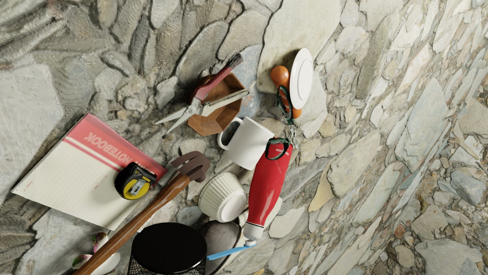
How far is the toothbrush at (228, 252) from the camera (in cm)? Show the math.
Edges: (207, 260), (256, 241)
Physical span across the line of sight ~ 11.0 cm
Apparent span = sqrt((256 - 207)**2 + (260 - 241)**2) = 53 px
Focal length ~ 350 px
Depth = focal length * physical span / apparent span = 350 * 11.0 / 53 = 72.6 cm
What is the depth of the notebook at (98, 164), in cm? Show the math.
Edges: (102, 121), (31, 201)
Physical span across the line of sight ~ 17.6 cm
Apparent span = sqrt((102 - 31)**2 + (201 - 121)**2) = 107 px
Depth = focal length * physical span / apparent span = 350 * 17.6 / 107 = 57.6 cm
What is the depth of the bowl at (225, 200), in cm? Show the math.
Edges: (222, 172), (222, 222)
Physical span across the line of sight ~ 11.5 cm
Apparent span = 222 - 172 = 50 px
Depth = focal length * physical span / apparent span = 350 * 11.5 / 50 = 80.5 cm
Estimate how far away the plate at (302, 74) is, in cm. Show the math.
Edges: (305, 48), (297, 109)
Physical span across the line of sight ~ 13.7 cm
Apparent span = sqrt((305 - 297)**2 + (109 - 48)**2) = 62 px
Depth = focal length * physical span / apparent span = 350 * 13.7 / 62 = 77.3 cm
